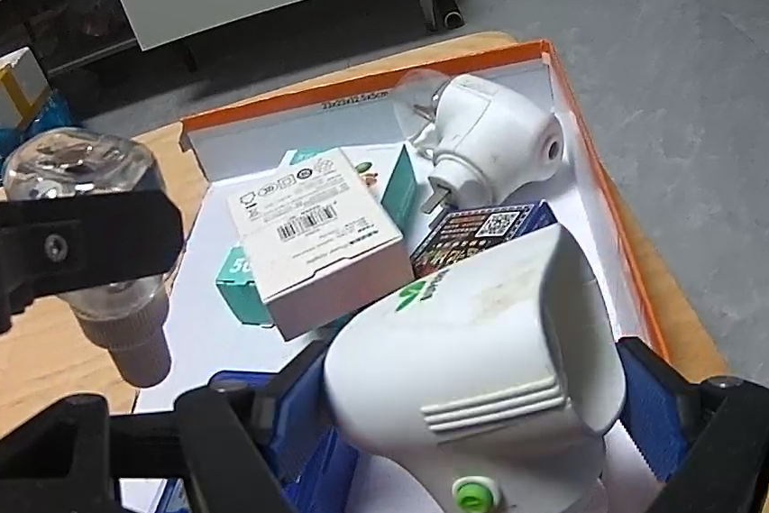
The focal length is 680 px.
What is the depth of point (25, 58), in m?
1.255
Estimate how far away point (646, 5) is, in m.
1.400
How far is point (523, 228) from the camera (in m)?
0.272
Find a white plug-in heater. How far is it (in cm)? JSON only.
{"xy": [477, 372], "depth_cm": 10.3}
